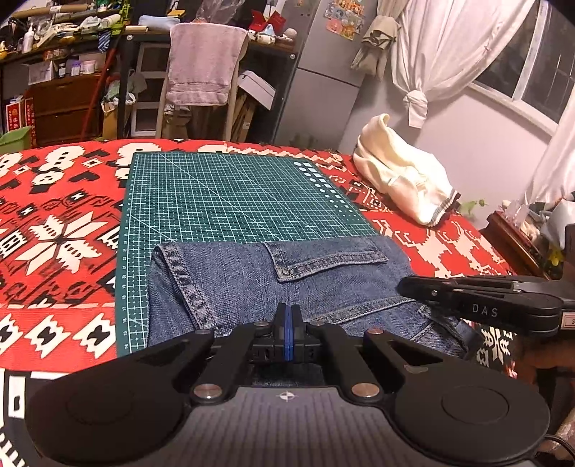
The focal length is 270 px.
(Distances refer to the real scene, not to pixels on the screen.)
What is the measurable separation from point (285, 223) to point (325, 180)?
162 mm

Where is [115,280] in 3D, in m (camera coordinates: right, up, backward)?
(-0.136, -0.023, -0.179)

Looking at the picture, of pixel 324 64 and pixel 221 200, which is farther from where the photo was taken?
pixel 324 64

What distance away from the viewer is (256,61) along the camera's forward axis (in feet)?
4.29

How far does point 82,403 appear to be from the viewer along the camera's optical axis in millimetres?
42

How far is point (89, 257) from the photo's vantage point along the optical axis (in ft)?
0.61

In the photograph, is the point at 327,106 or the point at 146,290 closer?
the point at 146,290

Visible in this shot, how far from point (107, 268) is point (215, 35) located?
105.4 cm

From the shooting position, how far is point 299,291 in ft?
0.61

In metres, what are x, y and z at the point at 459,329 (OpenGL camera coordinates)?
(0.161, -0.073, -0.206)

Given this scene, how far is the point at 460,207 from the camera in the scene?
3.752 feet

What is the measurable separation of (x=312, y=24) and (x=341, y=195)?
1.39 m

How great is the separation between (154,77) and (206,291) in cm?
176.2

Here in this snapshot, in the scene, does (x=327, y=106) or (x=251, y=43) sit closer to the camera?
(x=251, y=43)

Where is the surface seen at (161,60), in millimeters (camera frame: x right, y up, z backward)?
(-799, 1204, -1231)

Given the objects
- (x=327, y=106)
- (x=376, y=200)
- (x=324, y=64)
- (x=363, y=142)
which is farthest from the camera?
(x=327, y=106)

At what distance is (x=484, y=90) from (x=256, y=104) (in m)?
1.32

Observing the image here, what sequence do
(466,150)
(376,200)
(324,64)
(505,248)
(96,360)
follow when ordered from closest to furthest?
(96,360)
(376,200)
(505,248)
(466,150)
(324,64)

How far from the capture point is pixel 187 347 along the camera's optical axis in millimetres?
82

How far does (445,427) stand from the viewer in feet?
0.14

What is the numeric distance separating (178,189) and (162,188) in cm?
2.0

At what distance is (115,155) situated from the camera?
320 millimetres

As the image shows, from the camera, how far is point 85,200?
0.23m
